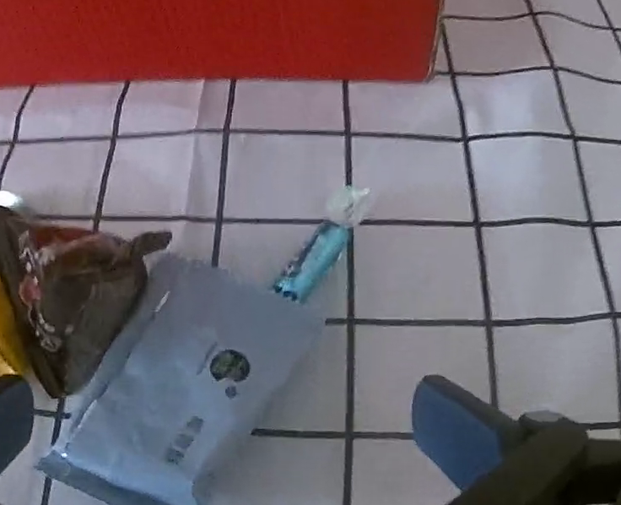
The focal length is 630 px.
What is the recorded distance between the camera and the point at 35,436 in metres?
0.18

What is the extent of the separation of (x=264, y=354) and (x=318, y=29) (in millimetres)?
122

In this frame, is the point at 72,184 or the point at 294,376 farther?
the point at 72,184

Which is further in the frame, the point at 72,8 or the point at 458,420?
the point at 72,8

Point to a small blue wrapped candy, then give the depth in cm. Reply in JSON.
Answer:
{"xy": [314, 252], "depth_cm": 20.4}

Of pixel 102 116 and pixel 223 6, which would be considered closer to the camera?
pixel 223 6

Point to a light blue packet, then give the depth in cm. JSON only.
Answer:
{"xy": [188, 379], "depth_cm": 17.5}

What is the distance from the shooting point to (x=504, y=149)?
9.30 inches

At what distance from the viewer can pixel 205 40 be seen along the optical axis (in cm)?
23.1

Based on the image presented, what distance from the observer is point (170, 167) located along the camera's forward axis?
0.766 ft

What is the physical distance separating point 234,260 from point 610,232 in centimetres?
14.0

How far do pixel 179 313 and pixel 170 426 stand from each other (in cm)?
3.6

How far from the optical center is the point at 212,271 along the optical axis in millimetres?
196

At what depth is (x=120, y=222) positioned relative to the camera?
22.2 centimetres

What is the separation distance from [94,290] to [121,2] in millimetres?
110

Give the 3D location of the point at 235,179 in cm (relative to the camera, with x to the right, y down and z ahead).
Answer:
(-2.7, -2.7, 23.0)

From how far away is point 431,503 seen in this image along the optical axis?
0.17m

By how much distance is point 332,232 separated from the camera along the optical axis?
21.0 cm

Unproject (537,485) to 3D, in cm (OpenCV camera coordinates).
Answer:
(2.9, 2.9, 7.2)
